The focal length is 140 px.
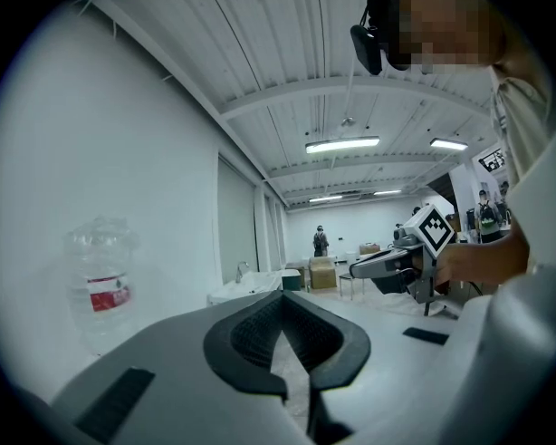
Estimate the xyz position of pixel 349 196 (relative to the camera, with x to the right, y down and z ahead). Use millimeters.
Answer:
(2669, -975, 4606)

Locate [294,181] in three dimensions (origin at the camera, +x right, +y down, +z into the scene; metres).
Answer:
(0.504, -1.235, 3.962)

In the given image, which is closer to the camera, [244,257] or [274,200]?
[244,257]

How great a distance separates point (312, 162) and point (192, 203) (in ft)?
9.495

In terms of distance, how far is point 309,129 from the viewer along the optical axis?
78.94 inches

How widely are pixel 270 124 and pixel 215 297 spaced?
2.408 metres

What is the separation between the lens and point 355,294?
243.8 centimetres

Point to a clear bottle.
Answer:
[100, 281]

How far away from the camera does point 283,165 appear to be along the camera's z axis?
3.167 m

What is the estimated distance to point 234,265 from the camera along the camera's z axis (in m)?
1.989

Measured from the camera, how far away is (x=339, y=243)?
4.772 meters

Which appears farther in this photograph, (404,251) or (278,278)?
(278,278)

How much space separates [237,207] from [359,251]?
4.609 meters

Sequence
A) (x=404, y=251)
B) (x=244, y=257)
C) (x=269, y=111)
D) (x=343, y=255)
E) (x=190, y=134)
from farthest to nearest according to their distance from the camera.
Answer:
(x=343, y=255) → (x=244, y=257) → (x=269, y=111) → (x=190, y=134) → (x=404, y=251)

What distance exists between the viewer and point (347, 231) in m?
4.708

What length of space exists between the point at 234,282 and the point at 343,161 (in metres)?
3.397

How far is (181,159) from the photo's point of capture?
1.034 metres

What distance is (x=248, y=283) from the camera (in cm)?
173.1
